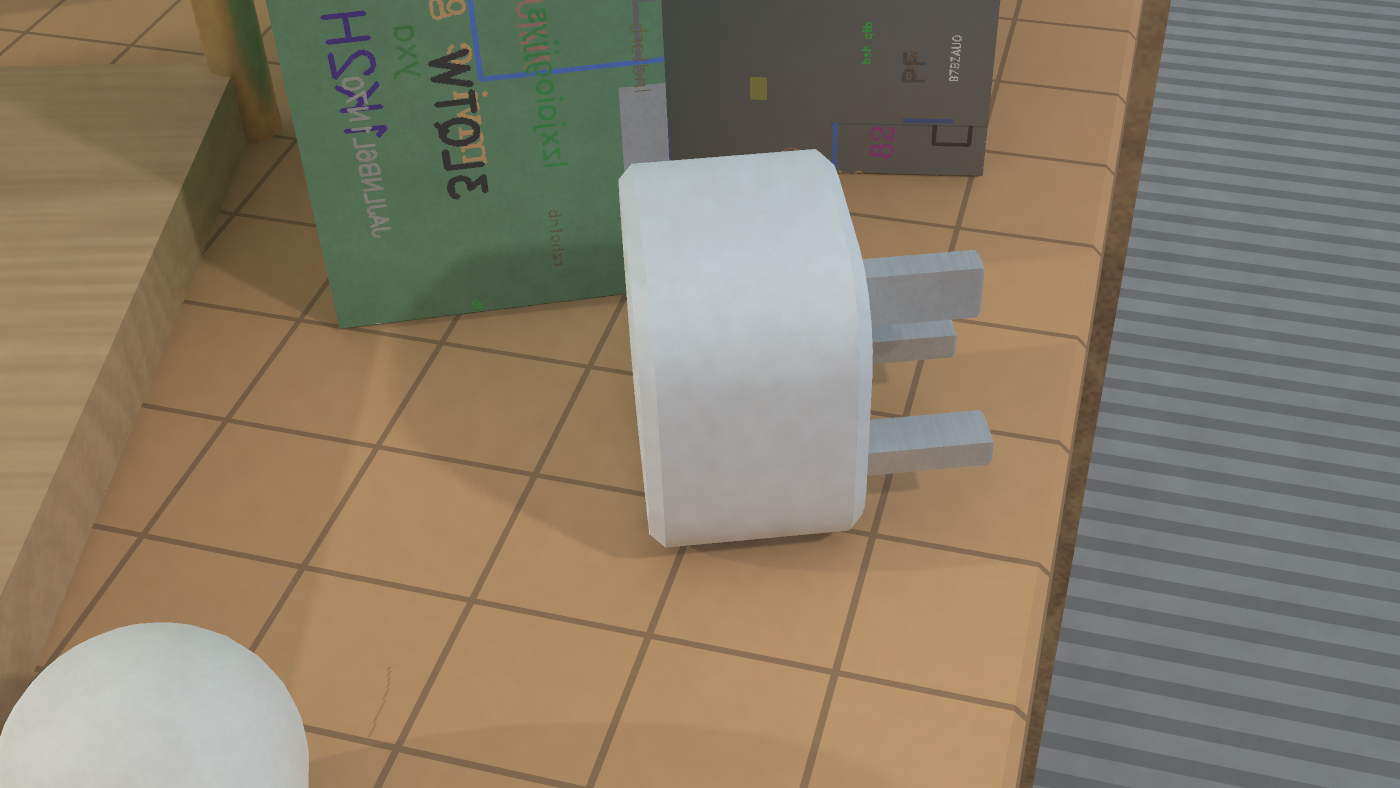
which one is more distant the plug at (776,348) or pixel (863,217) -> pixel (863,217)
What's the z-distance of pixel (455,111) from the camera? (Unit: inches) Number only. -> 9.2
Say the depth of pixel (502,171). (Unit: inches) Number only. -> 9.5
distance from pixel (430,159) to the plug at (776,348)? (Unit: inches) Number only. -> 2.9
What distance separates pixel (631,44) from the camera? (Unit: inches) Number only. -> 9.1
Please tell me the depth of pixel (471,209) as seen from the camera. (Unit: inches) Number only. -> 9.7
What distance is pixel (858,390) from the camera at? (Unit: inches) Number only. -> 7.7
